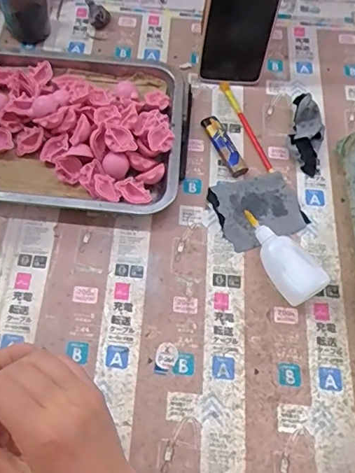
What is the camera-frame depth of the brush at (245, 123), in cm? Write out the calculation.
Edges: (222, 81), (273, 172)
True span parallel to the image plane ≈ 12.1 cm
Span in pixels = sqrt((273 - 222)^2 + (172 - 81)^2) = 104 px
Focal length ≈ 480 px
Distance = focal length * true span / span in pixels = 480 * 12.1 / 104 = 55.8 cm
